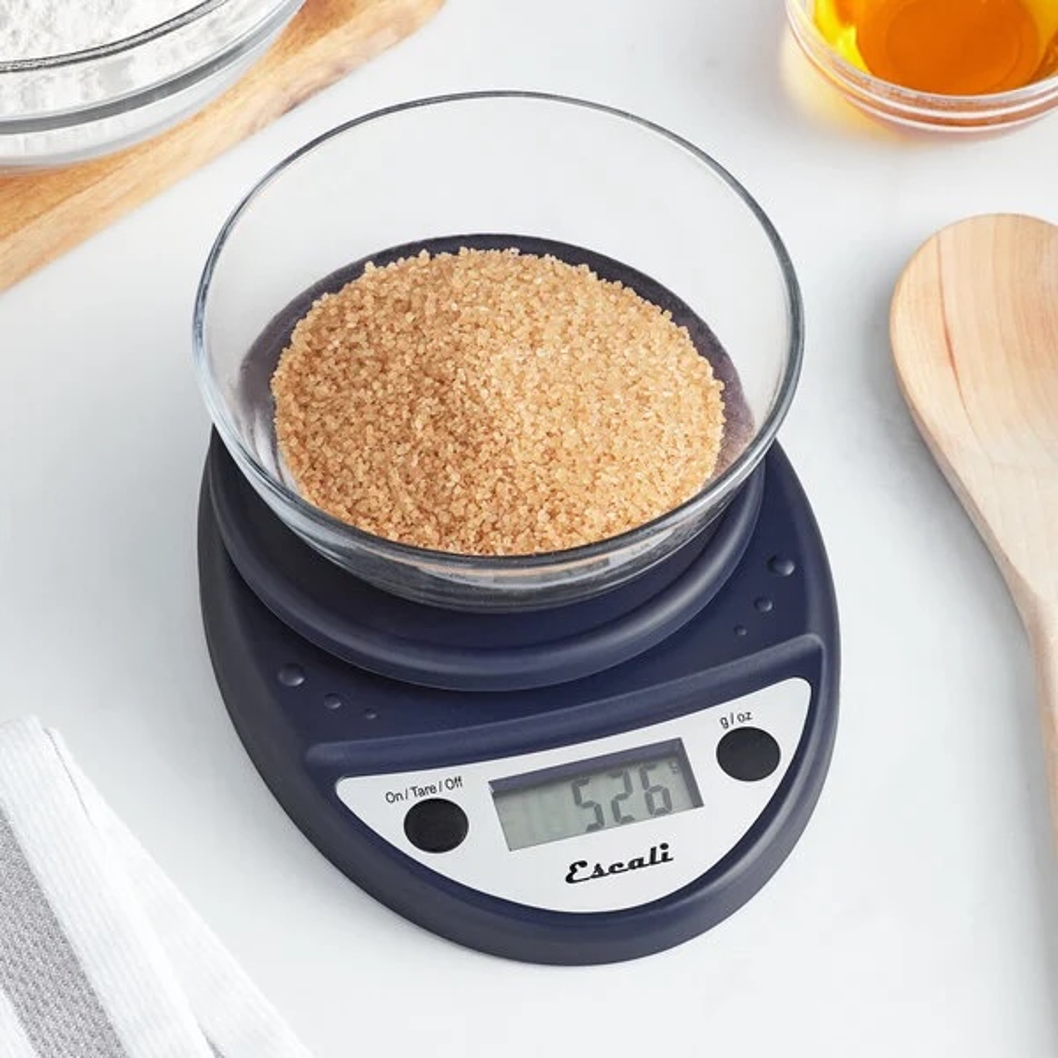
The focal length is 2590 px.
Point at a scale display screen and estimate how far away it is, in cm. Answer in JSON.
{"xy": [595, 794], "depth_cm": 61.2}
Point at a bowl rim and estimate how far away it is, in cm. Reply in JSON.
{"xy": [526, 559], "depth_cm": 56.7}
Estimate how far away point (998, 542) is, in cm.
66.1
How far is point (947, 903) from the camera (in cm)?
62.3
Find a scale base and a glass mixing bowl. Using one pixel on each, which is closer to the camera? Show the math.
Scale base: pixel (480, 725), depth ≈ 61.1 cm
Glass mixing bowl: pixel (517, 198), depth ≈ 68.5 cm
Depths: 61.1 < 68.5
Answer: scale base
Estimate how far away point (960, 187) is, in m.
0.734
